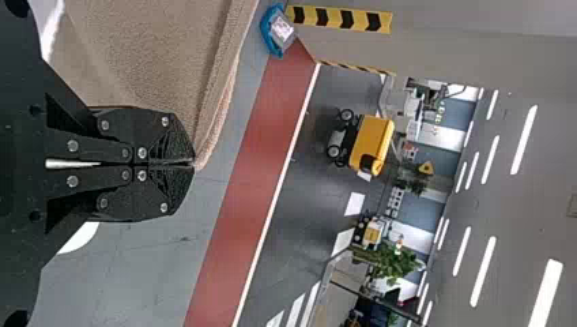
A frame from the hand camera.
The spot at (240, 120) sits 2.11m from the camera.
Of the two, the spot at (245, 82) and the spot at (233, 218), the farther is the spot at (233, 218).
The spot at (497, 169) appears at a camera distance of 6.57m.
The spot at (391, 116) has a depth from the camera of 7.15m.
Seen from the camera, of the spot at (286, 293) and the spot at (376, 241) the further one is the spot at (376, 241).
The segment joining the spot at (233, 218) and the spot at (376, 241) has a length of 6.53m.
